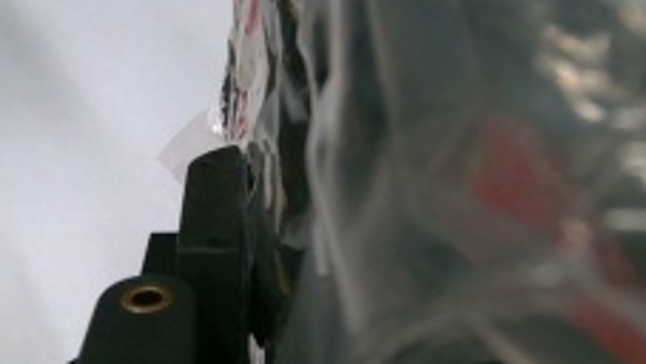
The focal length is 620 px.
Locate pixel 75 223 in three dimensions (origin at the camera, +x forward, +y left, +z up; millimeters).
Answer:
(399, 166, -28)

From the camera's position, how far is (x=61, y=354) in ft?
1.131

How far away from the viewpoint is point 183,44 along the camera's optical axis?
0.543 meters

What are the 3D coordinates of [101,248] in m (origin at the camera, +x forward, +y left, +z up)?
(0.393, 0.146, -0.044)

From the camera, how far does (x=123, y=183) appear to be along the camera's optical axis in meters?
0.431

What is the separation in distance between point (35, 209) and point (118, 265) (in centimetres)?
7.1

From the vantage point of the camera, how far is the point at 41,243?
1.255 ft

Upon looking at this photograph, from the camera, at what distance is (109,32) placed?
52.2cm

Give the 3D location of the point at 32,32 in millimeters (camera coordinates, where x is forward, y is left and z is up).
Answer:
(495, 247, 127)

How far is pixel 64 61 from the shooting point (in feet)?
1.592

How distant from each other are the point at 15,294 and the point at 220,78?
250 mm

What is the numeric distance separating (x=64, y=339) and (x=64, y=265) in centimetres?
5.0

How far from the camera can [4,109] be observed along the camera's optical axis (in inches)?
17.23

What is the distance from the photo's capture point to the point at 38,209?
1.302 ft

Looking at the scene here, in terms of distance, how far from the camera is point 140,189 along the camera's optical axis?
43.2 cm
